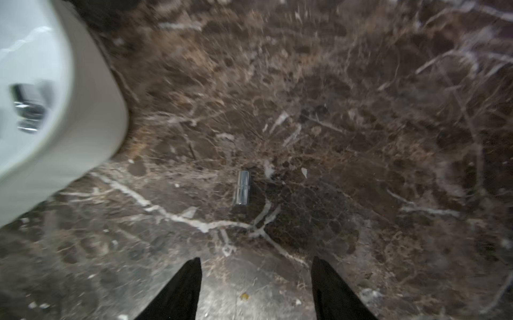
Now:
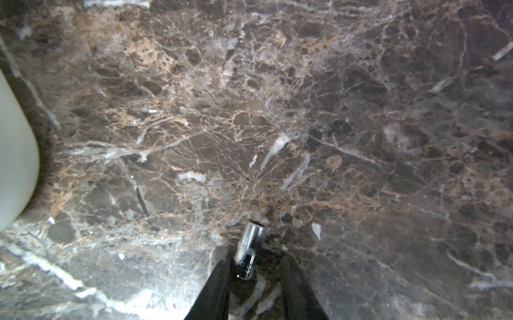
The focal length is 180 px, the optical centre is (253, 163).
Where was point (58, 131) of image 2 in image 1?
[138, 104]
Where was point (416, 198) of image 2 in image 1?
[368, 154]
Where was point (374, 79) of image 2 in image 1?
[342, 81]
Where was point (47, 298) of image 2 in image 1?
[126, 211]
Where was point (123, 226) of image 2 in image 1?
[178, 166]
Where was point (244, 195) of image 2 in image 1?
[258, 149]
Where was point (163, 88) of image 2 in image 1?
[208, 80]
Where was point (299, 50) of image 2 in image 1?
[296, 61]
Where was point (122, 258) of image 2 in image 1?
[177, 186]
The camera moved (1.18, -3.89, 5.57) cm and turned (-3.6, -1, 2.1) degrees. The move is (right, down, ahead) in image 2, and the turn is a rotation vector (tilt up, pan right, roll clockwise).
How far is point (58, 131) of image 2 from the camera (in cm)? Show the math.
Match in image 1: (138, 104)
Lens distortion: small
With the camera's turn undone = (138, 104) rotated by (3.6, 1, -2.1) degrees = (138, 96)
Disparity in x = 138 - 58 = 80 px
Pixels from centre = 138 - 253 = -115 px
Depth = (focal length * move right - pixels from centre * move ahead) / disparity = (180 * 1.18 - (-115) * 5.57) / 80 = (212.4 - (-640.55)) / 80 = 852.95 / 80 = 10.7 cm
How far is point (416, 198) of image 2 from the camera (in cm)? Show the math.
Match in image 1: (368, 154)
Lens distortion: small
With the camera's turn undone = (368, 154) rotated by (3.6, 1, -2.1) degrees = (373, 138)
Disparity in y = 138 - 198 = -60 px
Pixels from centre = 138 - 163 = -25 px
Depth = (focal length * move down - pixels from centre * move ahead) / disparity = (180 * (-3.89) - (-25) * 5.57) / (-60) = (-700.2 - (-139.25)) / (-60) = -560.95 / (-60) = 9.3 cm
